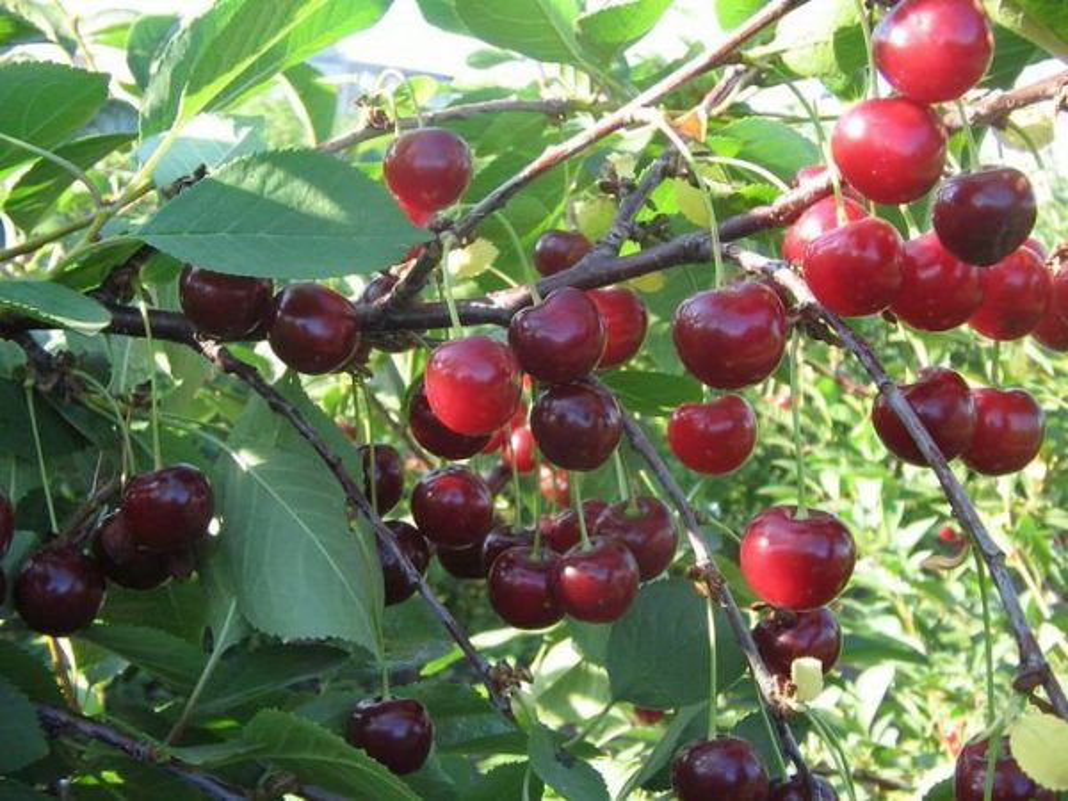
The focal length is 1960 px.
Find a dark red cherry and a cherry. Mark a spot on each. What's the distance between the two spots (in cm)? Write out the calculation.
Dark red cherry: pixel (890, 148), depth ≈ 35.1 cm
Cherry: pixel (796, 558), depth ≈ 37.6 cm
Gap in the image plane ≈ 7.7 cm
Depth gap = 37.6 - 35.1 = 2.5 cm
Total distance = √(gap in the image plane² + depth gap²) = √(7.7² + 2.5²) = 8.1 cm
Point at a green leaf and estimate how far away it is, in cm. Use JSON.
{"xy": [285, 219], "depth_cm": 38.3}
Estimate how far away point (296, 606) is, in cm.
39.2
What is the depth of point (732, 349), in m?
0.37
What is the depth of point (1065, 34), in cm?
34.4
